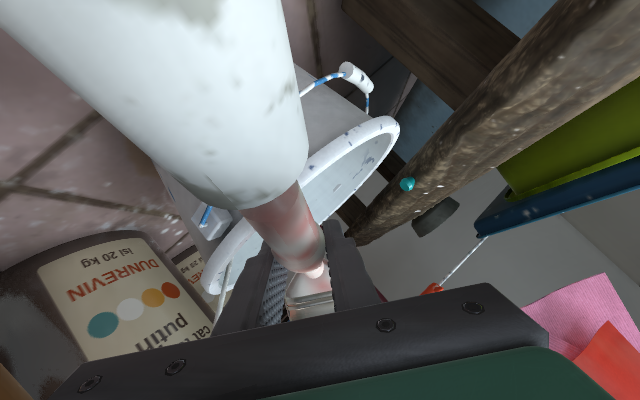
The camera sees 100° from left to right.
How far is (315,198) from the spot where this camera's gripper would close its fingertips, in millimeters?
314

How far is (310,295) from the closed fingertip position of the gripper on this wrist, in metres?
0.044

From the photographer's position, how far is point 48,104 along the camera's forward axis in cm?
25.2

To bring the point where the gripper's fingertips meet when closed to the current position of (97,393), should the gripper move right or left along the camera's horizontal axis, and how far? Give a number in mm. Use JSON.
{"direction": "left", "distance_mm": 40}

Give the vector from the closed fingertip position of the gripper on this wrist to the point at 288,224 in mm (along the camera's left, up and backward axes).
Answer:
(1, 20, 94)

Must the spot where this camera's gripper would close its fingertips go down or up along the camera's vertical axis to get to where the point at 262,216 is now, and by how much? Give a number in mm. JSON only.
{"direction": "up", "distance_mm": 23}

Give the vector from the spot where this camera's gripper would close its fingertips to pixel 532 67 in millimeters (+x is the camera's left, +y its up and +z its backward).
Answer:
(-188, 139, -45)

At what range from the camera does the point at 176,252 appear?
71.7cm

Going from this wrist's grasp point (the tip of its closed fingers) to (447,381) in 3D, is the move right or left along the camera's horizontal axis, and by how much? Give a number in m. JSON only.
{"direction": "right", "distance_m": 0.032}

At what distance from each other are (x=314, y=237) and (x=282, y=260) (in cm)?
2.3

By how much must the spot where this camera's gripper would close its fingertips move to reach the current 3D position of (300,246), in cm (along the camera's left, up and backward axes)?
(-0.2, 0.9, 7.2)

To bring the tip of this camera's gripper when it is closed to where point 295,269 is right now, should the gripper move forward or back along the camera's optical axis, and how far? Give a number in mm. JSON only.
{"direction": "back", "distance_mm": 50}

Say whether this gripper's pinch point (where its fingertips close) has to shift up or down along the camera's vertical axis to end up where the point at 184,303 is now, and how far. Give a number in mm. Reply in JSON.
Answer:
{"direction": "down", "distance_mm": 143}

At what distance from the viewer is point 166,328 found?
0.397 metres

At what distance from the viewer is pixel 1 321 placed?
34.2 centimetres

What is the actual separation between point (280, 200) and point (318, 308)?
0.144 meters

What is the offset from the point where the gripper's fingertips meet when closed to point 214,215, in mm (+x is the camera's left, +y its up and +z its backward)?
(77, 15, -40)

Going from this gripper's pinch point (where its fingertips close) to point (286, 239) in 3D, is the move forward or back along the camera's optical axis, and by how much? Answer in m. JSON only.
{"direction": "back", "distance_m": 0.085}

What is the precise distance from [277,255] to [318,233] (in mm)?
22

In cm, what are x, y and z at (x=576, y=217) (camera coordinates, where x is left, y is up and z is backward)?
(-168.8, -11.5, -178.5)
